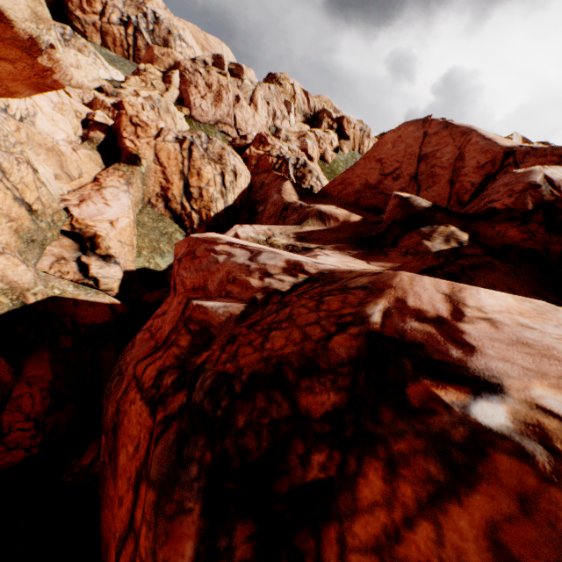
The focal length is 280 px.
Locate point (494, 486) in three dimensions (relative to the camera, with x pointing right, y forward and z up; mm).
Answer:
(2030, 2668, -1947)

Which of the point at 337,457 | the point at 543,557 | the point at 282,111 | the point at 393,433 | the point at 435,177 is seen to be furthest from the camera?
the point at 282,111

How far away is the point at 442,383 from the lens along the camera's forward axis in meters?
3.36

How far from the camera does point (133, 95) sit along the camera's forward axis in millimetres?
30562

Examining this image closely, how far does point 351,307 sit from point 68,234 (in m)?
17.1

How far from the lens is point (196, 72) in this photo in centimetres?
3484

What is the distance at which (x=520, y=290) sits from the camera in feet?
32.2

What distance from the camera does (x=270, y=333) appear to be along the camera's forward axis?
5469 mm

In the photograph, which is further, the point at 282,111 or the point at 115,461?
the point at 282,111

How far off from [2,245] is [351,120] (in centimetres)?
6042

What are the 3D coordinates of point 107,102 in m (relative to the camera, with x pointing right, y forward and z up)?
(-16.28, 26.38, 16.77)

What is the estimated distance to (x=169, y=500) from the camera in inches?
161

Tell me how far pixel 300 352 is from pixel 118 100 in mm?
32797

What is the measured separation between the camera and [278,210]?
73.5 ft

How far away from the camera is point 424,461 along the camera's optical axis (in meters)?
3.16

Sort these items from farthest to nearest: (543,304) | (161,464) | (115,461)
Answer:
(115,461), (543,304), (161,464)

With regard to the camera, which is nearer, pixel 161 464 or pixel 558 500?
pixel 558 500

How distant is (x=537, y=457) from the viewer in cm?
263

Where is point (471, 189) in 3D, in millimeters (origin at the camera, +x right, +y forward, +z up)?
(13753, 20328, 6638)

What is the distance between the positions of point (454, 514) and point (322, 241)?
14.4 meters

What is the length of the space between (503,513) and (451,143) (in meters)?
28.2

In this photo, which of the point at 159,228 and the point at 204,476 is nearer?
the point at 204,476

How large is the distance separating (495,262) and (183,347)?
12413 millimetres
